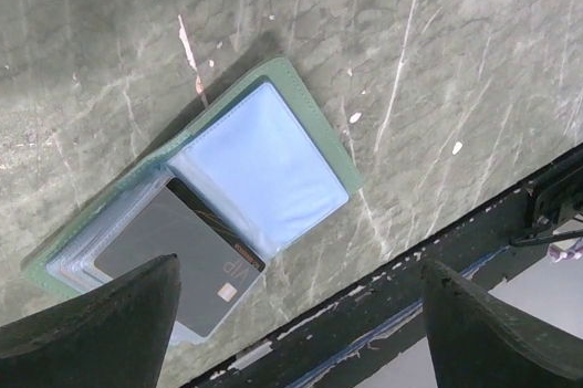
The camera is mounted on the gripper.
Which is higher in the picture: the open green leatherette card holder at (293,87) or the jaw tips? The open green leatherette card holder at (293,87) is higher in the picture.
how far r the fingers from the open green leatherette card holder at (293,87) Around 11.5 centimeters to the open green leatherette card holder.
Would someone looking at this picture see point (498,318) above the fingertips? No.
